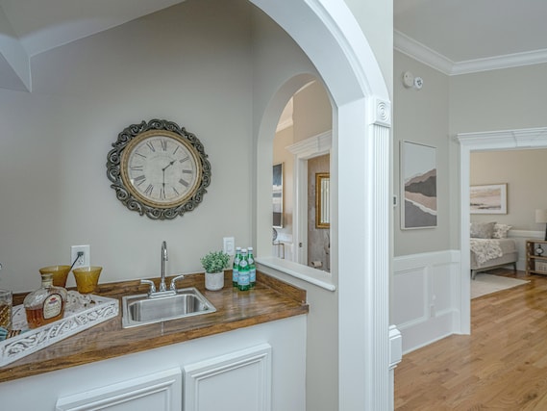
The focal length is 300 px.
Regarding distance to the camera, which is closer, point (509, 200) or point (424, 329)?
point (424, 329)

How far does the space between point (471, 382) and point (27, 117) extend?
11.0 ft

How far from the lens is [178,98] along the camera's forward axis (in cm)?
189

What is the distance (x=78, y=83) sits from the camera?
5.30ft

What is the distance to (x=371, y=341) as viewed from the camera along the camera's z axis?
3.84 ft

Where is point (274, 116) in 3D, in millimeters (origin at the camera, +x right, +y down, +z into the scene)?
(7, -582, 1990)

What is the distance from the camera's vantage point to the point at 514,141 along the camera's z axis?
302 cm

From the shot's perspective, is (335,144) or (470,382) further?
(470,382)

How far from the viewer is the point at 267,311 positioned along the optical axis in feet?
4.86

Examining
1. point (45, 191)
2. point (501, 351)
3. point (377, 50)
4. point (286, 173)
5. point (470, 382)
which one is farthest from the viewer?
point (286, 173)

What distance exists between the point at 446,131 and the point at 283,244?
2585 mm

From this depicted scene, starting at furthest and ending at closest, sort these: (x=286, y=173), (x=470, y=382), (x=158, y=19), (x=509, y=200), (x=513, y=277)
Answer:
(x=509, y=200), (x=513, y=277), (x=286, y=173), (x=470, y=382), (x=158, y=19)

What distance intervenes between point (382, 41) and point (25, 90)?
168 cm

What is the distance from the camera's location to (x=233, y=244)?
6.75 feet

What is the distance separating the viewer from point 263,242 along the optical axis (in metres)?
2.08

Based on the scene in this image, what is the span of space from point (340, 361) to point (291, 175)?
3.23m

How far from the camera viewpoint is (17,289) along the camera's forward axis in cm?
149

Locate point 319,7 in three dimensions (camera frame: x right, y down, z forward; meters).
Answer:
(0.15, -0.66, 1.00)

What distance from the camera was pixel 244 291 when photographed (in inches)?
71.4

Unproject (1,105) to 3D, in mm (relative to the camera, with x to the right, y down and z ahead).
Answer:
(-1288, -473, 1446)

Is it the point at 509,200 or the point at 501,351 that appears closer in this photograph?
the point at 501,351

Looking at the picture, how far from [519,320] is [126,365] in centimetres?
422

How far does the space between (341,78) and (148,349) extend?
4.28ft
